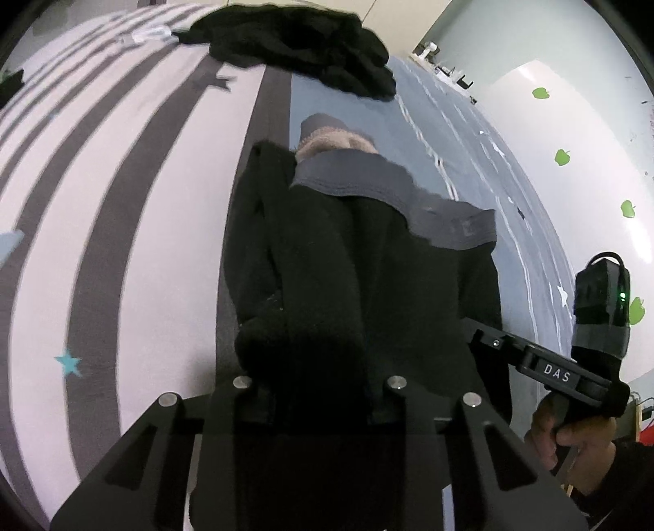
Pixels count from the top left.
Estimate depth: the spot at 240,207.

About 15.1 cm.

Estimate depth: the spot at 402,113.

About 36.5 cm.

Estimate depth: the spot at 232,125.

About 19.8 cm.

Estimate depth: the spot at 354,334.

About 8.9 cm.

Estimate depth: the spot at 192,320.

About 12.3 cm.

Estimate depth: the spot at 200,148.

About 17.3 cm.

